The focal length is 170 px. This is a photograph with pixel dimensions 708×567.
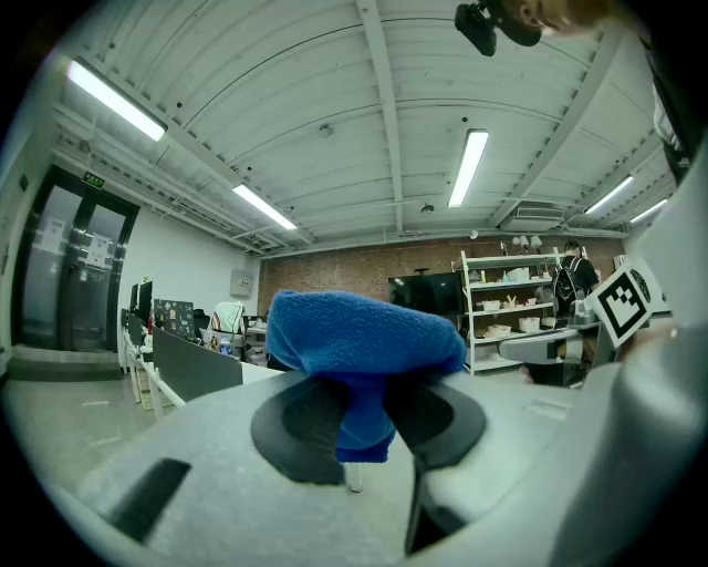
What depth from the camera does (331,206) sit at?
2758mm

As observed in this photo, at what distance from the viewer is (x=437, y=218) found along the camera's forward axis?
312.8cm

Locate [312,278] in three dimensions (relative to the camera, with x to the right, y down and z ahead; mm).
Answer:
(-1063, -48, 3743)

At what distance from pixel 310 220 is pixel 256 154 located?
170.0cm

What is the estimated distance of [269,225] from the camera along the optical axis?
114.85 inches

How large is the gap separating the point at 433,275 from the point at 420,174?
5.333 ft

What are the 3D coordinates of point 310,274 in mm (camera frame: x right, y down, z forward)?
(-1127, -151, 3779)

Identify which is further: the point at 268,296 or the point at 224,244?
the point at 268,296

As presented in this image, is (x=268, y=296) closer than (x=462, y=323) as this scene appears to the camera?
No

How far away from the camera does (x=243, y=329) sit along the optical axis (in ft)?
6.270

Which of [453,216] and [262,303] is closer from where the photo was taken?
[453,216]

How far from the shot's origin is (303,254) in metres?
3.930

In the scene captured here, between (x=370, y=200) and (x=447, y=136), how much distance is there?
4.922 ft

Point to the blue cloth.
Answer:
[364, 356]

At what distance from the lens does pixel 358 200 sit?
8.640 ft

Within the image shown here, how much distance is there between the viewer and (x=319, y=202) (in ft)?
8.584

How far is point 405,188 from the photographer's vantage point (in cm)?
230.6

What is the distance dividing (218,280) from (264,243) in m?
1.399
